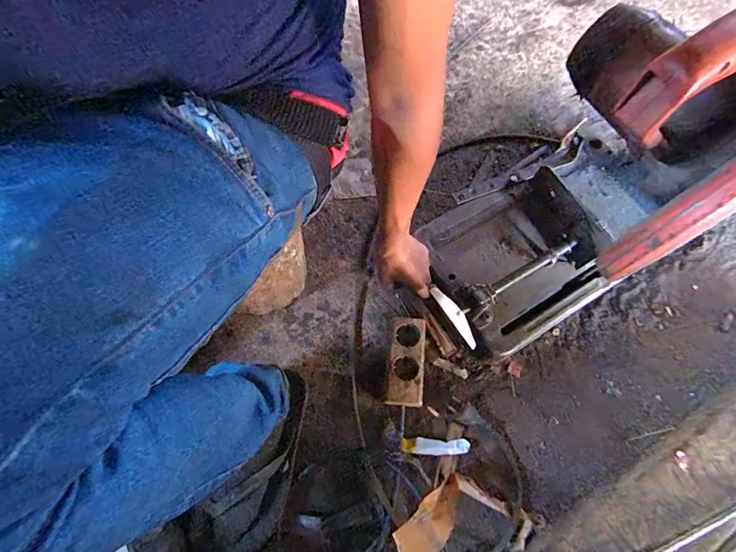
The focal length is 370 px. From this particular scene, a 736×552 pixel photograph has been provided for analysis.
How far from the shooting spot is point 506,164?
2.561ft

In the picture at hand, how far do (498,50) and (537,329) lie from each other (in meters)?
0.703

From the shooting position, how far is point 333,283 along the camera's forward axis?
27.02 inches

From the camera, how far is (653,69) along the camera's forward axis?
0.883 feet

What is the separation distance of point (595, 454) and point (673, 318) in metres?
0.292

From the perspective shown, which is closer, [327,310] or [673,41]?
[673,41]

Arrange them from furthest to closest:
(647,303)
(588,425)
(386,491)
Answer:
(647,303)
(588,425)
(386,491)

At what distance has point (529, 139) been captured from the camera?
2.690 ft

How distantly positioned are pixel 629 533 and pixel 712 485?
145 millimetres

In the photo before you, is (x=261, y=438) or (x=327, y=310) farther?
(x=327, y=310)

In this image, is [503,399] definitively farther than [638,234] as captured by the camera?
Yes

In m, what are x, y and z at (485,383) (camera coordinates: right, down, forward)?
(0.199, 0.183, 0.630)

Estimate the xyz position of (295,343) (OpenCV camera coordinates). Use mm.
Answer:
(-126, 117, 645)

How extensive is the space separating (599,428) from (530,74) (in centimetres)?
78.8

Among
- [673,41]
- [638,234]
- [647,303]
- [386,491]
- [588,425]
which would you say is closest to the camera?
[638,234]

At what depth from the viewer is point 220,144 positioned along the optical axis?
27.1cm

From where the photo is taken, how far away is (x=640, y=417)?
2.028 ft

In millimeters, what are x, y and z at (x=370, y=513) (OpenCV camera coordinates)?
(3, 356, 554)

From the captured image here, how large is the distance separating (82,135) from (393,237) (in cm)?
35.4

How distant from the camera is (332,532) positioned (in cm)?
54.3

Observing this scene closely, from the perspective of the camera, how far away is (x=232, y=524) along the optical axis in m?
0.514

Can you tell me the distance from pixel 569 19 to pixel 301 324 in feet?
3.417

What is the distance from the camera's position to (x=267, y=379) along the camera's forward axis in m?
0.495
